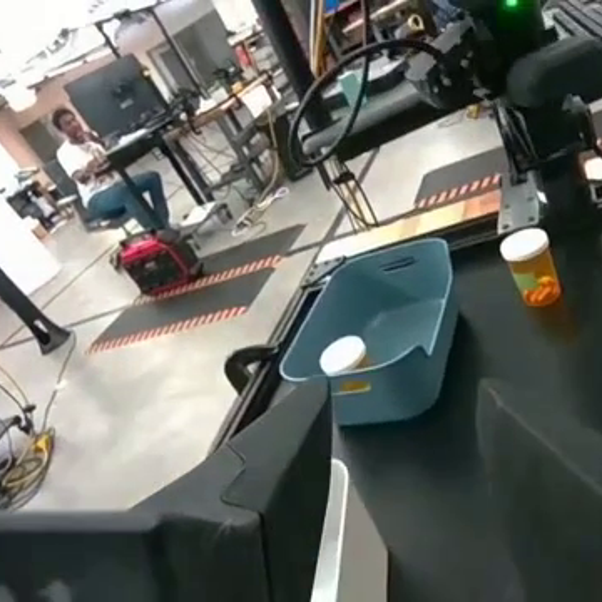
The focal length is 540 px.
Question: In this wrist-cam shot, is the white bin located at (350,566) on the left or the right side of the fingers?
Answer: left

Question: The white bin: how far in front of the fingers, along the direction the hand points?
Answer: approximately 0.155 m

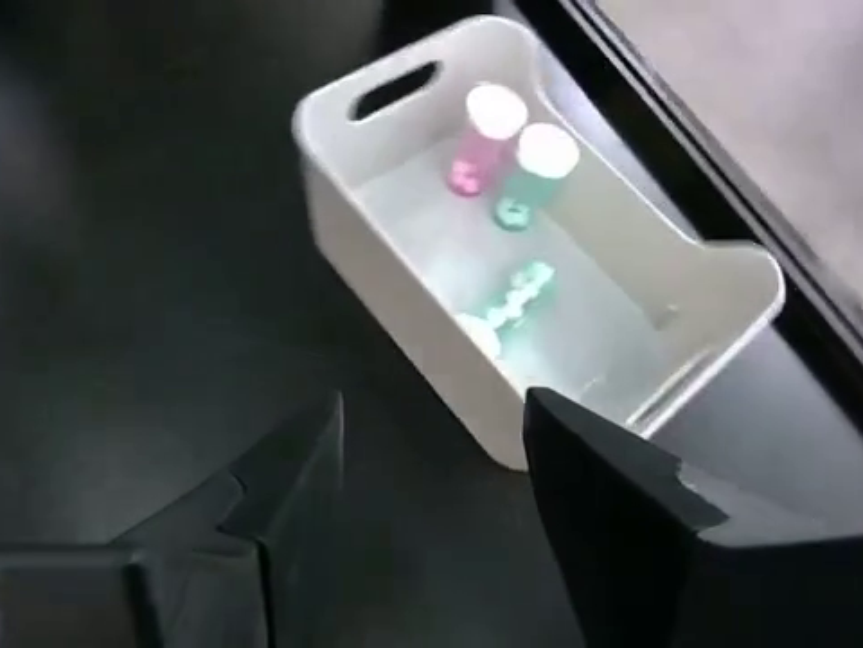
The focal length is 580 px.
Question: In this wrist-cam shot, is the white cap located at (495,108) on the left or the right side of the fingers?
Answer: right

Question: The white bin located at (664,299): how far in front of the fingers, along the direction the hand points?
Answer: approximately 0.200 m

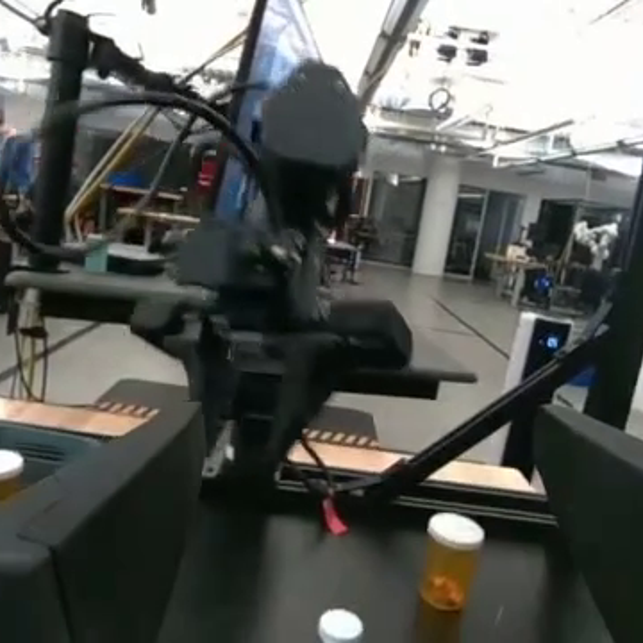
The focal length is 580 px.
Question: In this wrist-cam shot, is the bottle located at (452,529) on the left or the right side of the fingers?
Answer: right

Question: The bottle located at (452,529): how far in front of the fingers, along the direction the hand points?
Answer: approximately 0.298 m

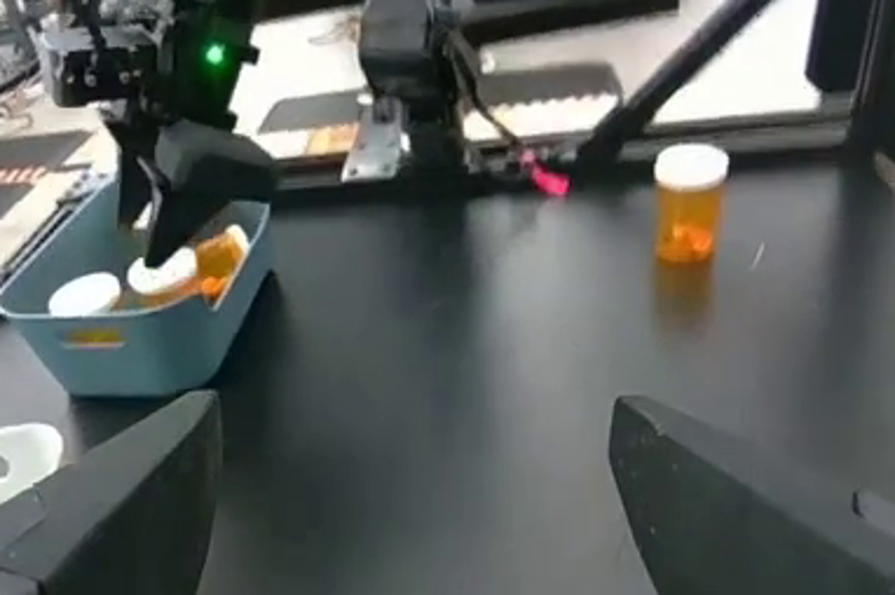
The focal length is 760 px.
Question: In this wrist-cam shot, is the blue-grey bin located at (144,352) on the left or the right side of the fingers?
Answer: left

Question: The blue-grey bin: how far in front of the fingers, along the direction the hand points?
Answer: approximately 0.328 m

